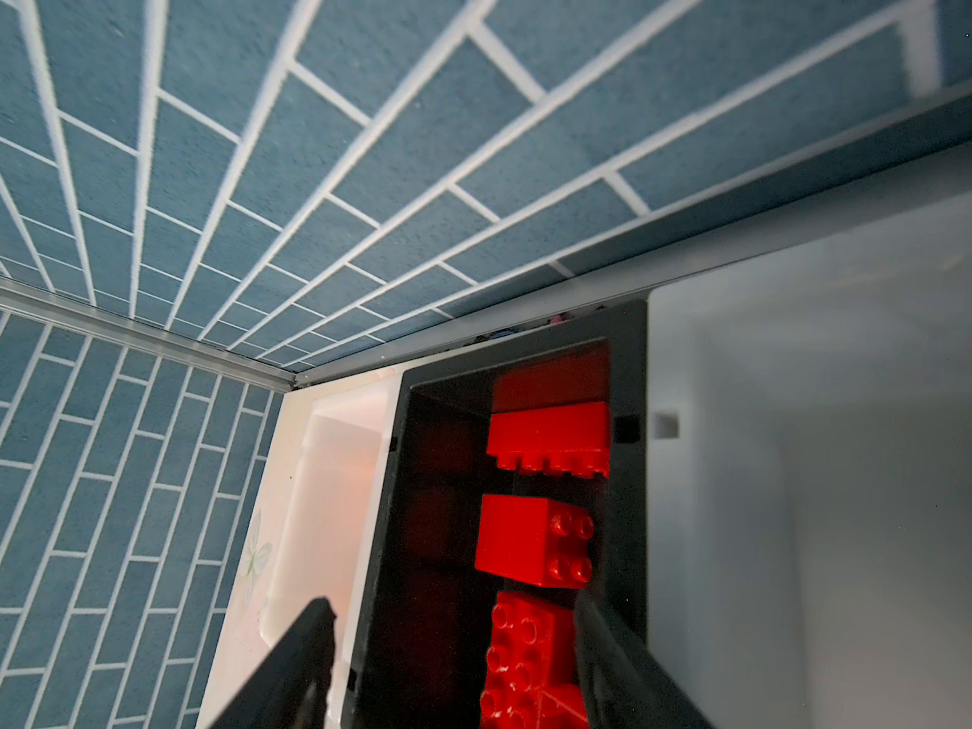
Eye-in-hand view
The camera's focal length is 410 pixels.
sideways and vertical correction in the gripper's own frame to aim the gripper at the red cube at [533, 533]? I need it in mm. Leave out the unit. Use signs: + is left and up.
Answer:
-37, -44
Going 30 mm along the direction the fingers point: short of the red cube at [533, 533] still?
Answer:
Yep.
